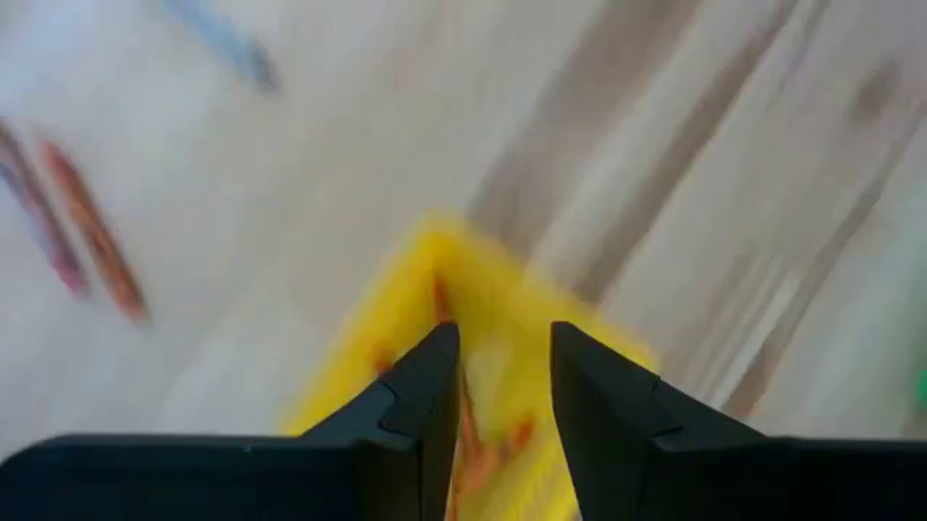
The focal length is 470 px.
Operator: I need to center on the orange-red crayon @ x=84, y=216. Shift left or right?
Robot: left
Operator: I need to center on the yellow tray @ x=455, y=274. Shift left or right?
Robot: left
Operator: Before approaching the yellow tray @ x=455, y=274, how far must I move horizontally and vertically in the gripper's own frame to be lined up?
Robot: left 1.6 cm and down 2.8 cm
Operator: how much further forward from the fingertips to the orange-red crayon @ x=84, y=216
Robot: 11.8 cm
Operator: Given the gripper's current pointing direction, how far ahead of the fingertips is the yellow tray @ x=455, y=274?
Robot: 12.0 cm
